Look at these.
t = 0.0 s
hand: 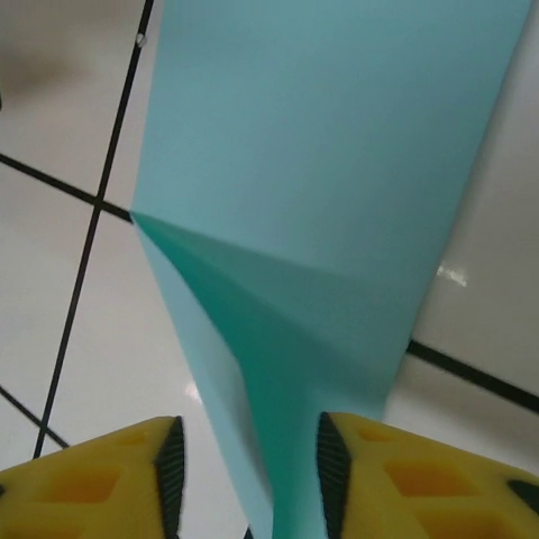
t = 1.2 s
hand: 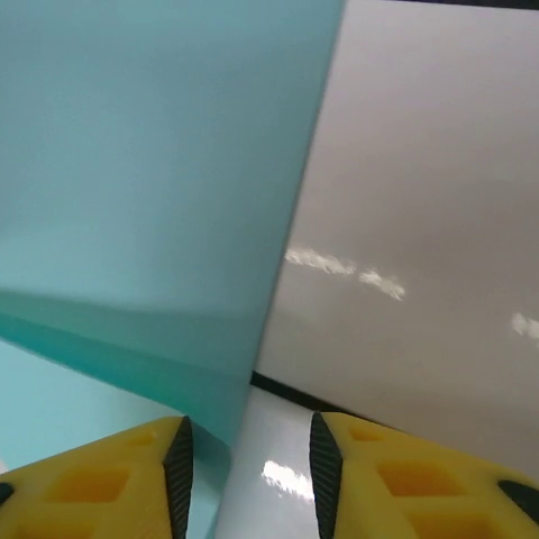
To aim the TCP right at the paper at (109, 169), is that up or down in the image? Move up in the image.
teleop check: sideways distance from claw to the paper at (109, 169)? 43 mm left to line up with the paper at (109, 169).
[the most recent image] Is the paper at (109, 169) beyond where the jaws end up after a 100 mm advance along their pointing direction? No
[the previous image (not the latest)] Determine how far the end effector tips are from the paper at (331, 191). Roughly 68 mm.
